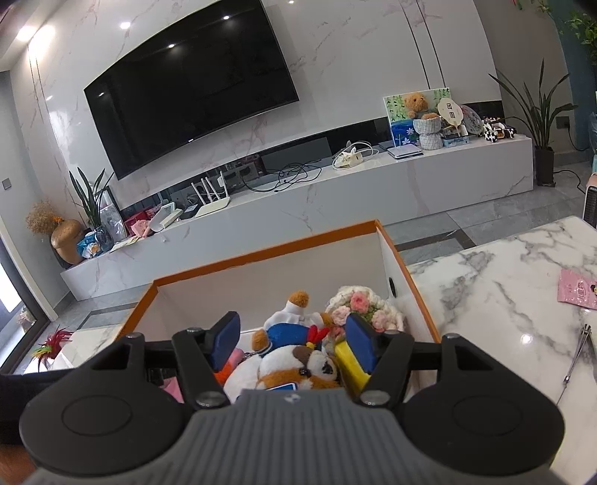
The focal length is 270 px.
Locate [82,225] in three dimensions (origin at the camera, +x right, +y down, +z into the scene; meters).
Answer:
(-1.684, -0.207, 1.760)

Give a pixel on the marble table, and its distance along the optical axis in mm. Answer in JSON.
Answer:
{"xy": [503, 299], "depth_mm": 262}

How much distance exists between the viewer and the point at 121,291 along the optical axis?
67.78 inches

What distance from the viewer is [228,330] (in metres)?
0.113

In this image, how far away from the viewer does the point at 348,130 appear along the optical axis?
1.387 meters

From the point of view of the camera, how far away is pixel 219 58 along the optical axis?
3.620 ft

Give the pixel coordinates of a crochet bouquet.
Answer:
[361,309]

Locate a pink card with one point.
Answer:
(578, 294)

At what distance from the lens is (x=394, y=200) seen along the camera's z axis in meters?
1.264

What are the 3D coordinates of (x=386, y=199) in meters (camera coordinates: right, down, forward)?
(0.441, -0.246, 1.266)

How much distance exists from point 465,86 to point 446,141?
1.340ft

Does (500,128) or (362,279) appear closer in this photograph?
(362,279)

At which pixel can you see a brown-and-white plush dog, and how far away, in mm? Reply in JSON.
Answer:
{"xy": [298, 367], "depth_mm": 164}

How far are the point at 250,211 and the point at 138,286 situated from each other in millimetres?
1003

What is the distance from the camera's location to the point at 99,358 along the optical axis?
66mm

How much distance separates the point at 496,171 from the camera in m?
1.108

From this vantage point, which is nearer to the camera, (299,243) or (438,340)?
(438,340)

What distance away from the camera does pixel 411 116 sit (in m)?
1.168

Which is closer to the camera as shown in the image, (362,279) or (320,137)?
(362,279)

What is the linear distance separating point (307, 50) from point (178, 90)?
2.270 feet

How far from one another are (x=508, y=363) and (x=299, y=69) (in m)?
1.451
